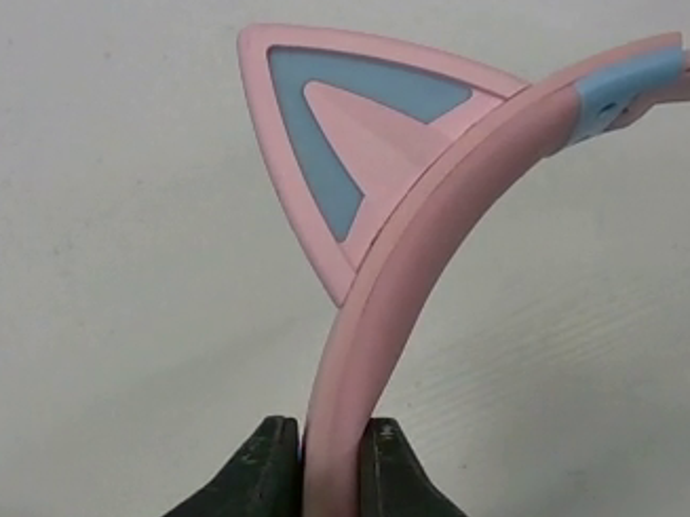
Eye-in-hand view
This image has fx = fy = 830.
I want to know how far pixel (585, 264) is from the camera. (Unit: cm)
44.3 centimetres.
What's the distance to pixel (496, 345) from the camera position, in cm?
42.6 centimetres.
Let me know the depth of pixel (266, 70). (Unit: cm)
14.3 centimetres.
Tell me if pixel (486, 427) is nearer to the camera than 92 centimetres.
Yes.
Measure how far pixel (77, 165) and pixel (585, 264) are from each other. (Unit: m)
0.290 metres.
